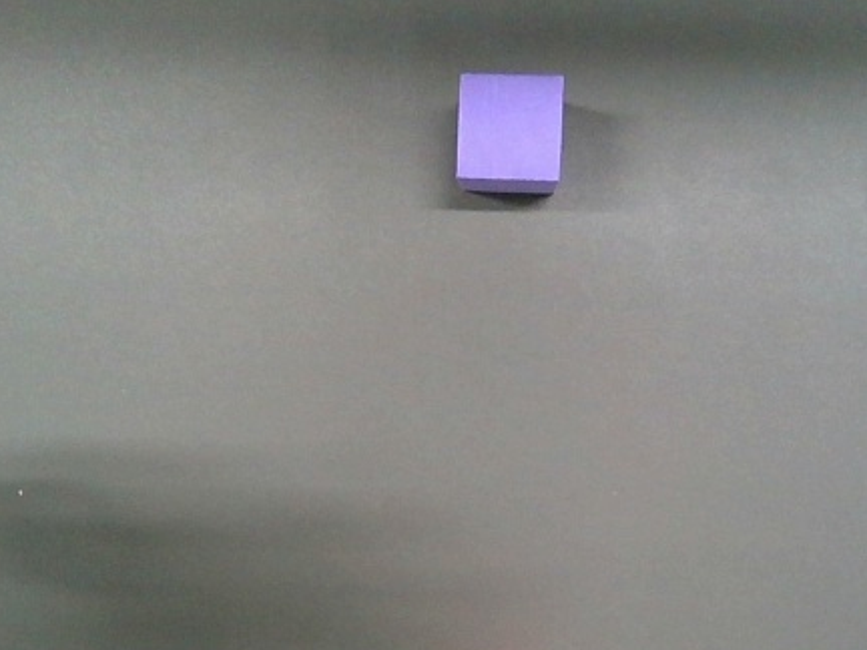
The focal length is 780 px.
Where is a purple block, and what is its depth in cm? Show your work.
Location: (510, 113)
Edges: (508, 191), (512, 74)
Size in pixels = sqrt((512 - 508)**2 + (191 - 74)**2) = 117 px
Actual size ~ 6.6 cm
Depth = focal length * actual size / size in pixels = 780 * 6.6 / 117 = 44.0 cm
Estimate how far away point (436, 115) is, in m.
0.509
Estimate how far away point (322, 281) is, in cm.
52.9
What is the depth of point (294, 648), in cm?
57.2
